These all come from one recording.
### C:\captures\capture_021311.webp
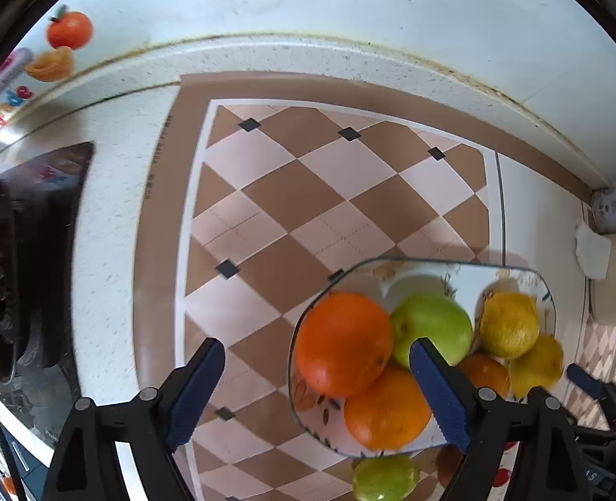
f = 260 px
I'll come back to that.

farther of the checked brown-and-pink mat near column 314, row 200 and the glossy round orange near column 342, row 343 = checked brown-and-pink mat
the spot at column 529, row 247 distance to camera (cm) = 20.6
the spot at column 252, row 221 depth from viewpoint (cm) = 18.8
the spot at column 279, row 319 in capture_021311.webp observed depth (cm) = 18.4
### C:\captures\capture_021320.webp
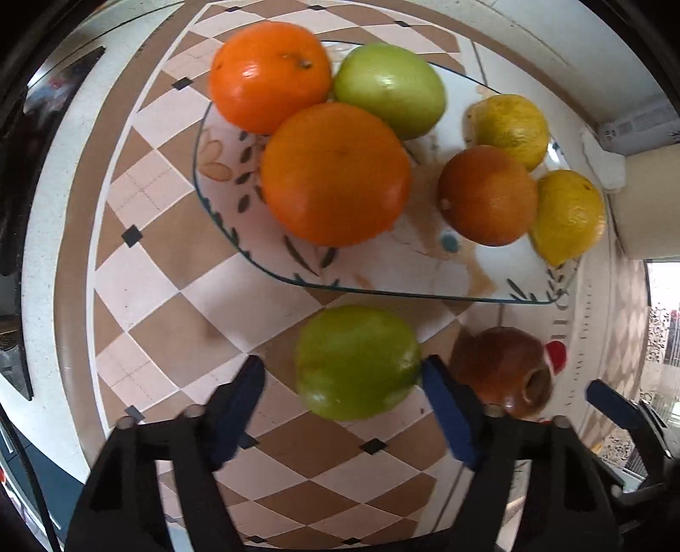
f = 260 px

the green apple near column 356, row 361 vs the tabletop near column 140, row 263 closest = green apple
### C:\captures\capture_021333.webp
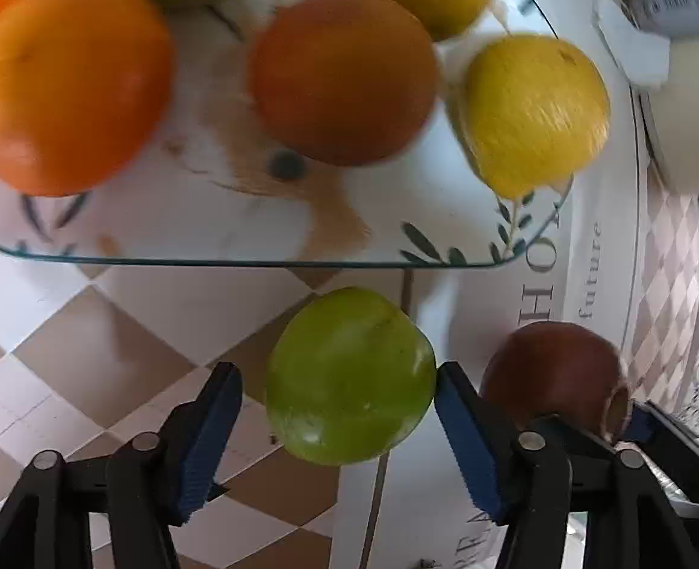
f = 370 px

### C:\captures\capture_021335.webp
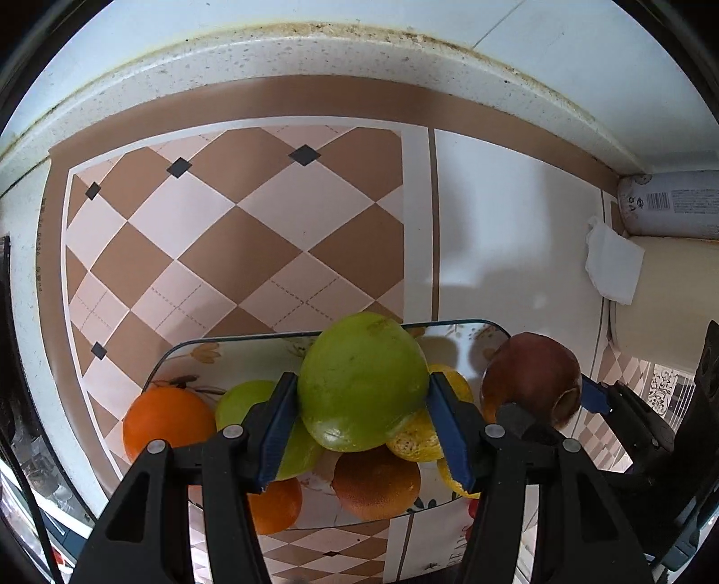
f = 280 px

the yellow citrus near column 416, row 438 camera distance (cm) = 12.1
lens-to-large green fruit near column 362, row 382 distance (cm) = 9.5
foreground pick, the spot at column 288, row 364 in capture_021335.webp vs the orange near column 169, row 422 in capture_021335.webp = orange near column 169, row 422 in capture_021335.webp
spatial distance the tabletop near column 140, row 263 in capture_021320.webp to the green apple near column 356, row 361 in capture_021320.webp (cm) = 13.6
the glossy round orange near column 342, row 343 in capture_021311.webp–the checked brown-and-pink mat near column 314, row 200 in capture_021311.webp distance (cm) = 11.0
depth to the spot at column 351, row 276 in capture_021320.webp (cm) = 11.8
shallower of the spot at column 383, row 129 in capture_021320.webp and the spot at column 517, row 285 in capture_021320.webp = spot at column 383, row 129 in capture_021320.webp
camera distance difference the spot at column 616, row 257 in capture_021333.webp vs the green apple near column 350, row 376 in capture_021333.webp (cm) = 12.4
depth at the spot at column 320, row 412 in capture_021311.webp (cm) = 16.1
